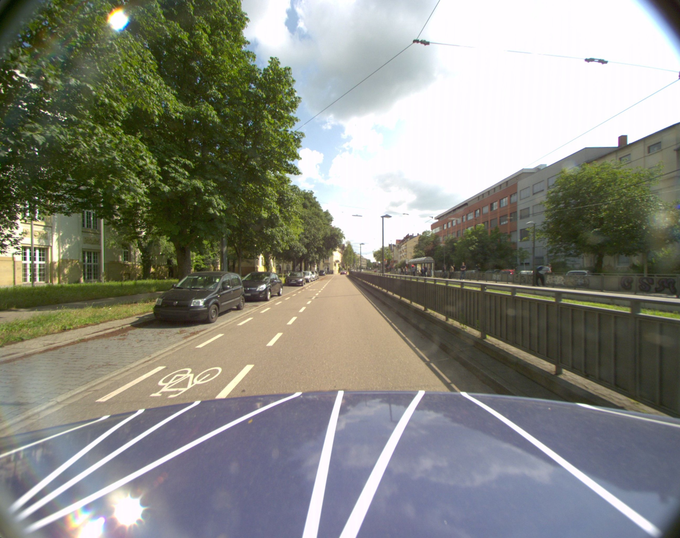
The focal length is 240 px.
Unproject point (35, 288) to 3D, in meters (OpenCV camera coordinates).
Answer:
(-22.03, 1.22, 17.17)

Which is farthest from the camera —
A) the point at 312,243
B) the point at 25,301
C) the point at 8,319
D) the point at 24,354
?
the point at 312,243

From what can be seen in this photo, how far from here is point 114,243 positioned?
22.5 meters

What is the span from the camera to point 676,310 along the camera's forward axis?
813 centimetres

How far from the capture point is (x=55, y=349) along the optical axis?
16.3 ft

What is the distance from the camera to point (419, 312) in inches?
294

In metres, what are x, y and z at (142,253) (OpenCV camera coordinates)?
(-22.26, -1.98, 26.67)

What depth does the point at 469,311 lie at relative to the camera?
14.9ft

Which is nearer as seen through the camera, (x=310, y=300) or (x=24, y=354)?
(x=24, y=354)

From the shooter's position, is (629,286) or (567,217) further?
(567,217)

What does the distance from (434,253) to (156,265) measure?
200ft

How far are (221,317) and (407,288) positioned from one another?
6.77m

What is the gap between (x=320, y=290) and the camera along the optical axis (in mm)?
19180

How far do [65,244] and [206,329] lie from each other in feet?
85.0

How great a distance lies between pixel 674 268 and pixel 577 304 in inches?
765

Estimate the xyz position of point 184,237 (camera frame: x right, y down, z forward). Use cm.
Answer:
(-775, -171, 1178)

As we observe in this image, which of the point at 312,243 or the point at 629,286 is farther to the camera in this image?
the point at 312,243

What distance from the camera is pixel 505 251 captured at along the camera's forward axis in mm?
45080

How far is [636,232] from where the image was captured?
57.3 feet

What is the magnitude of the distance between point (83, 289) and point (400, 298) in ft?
64.4

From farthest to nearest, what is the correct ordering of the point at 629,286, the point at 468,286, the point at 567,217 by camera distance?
the point at 567,217 > the point at 468,286 > the point at 629,286

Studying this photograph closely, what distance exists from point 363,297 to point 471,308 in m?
9.19

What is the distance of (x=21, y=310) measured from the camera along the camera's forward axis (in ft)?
28.5
